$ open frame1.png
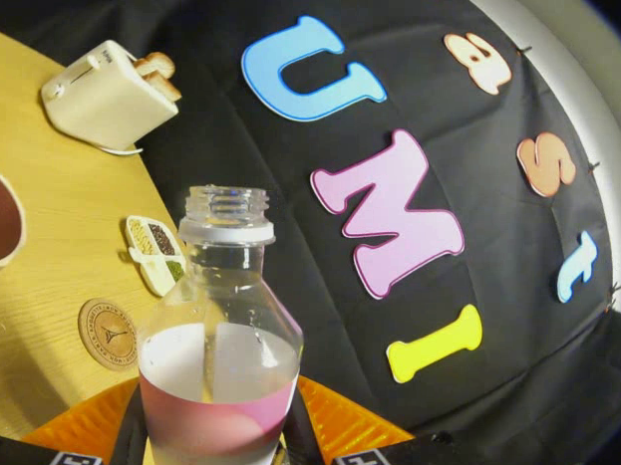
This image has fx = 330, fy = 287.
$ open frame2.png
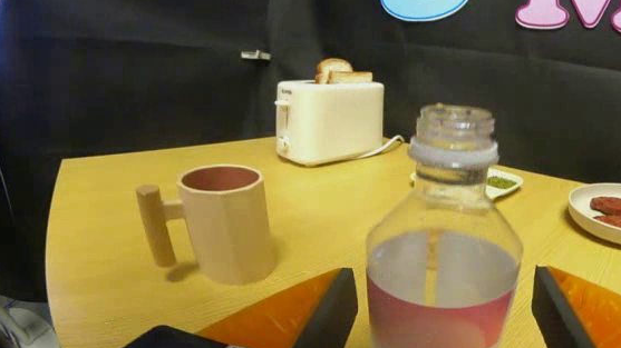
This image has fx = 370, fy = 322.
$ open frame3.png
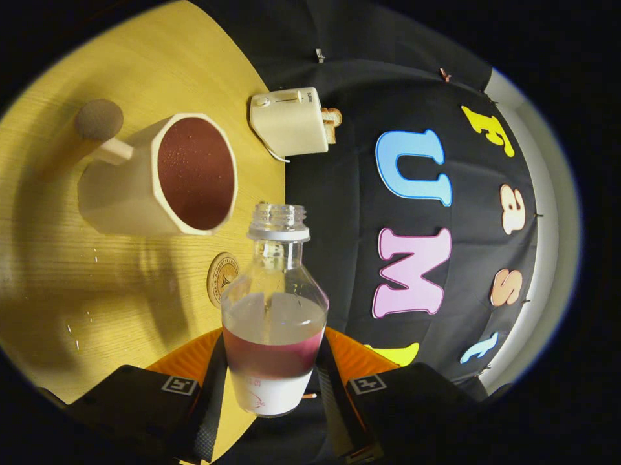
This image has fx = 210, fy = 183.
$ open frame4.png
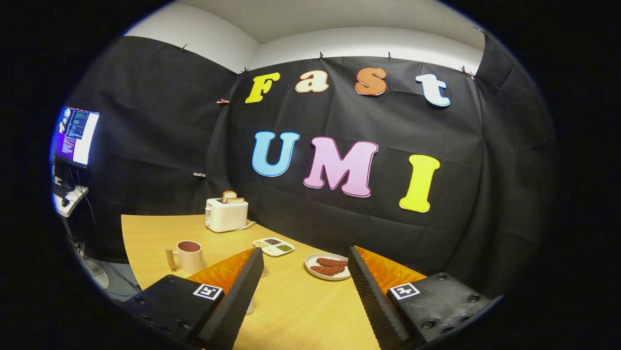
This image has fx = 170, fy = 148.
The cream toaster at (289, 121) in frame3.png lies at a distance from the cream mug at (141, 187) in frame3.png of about 401mm.
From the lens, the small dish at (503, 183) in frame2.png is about 536mm away.
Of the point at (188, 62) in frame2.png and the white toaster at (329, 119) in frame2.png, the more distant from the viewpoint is the point at (188, 62) in frame2.png.
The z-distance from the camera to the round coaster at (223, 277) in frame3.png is 279mm.
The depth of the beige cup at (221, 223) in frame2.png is 291mm.
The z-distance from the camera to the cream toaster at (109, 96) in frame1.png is 372mm.
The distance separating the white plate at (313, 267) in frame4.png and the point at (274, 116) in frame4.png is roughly 1006mm.
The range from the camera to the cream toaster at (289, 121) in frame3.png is 387mm.
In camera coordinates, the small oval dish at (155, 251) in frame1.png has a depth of 447mm.
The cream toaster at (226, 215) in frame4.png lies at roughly 746mm from the camera.
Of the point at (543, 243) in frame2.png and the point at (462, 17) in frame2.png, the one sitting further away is the point at (462, 17) in frame2.png.
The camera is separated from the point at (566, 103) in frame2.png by 562mm.
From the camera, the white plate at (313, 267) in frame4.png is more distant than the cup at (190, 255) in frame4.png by 242mm.
